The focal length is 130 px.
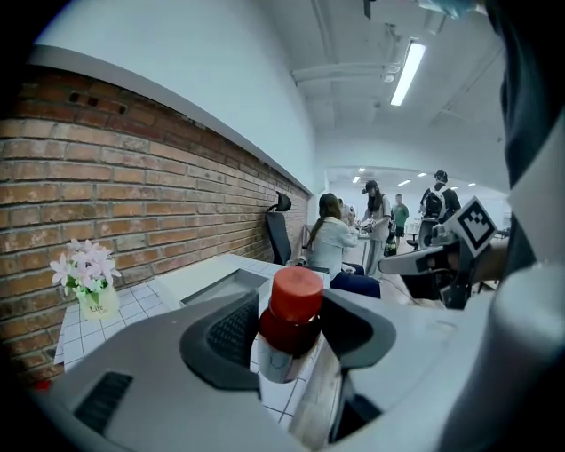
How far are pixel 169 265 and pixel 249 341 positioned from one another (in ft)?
1.98

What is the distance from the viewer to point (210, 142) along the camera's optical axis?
23.76 inches

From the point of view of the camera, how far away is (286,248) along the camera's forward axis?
1297 mm

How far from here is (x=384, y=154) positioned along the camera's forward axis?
7.489 ft

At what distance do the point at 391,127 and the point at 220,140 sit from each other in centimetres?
357.5

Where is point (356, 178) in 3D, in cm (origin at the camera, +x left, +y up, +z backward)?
(-244.0, 158.2, -394.6)

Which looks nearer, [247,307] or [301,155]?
[247,307]

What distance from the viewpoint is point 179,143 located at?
1.491 ft

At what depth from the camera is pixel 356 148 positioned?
249.2cm

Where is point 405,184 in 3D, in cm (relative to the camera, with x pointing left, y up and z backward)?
(-391.6, 132.8, -327.4)

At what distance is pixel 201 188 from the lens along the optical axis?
60.7cm

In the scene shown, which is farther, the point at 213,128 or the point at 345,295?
the point at 213,128

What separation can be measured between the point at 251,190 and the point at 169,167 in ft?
2.05

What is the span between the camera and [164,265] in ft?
1.48

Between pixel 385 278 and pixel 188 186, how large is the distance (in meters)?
2.92

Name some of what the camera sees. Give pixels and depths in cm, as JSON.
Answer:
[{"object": "bottle", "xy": [295, 299], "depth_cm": 7.5}]

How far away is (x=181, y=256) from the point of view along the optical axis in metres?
0.53

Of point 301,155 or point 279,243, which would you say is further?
point 301,155
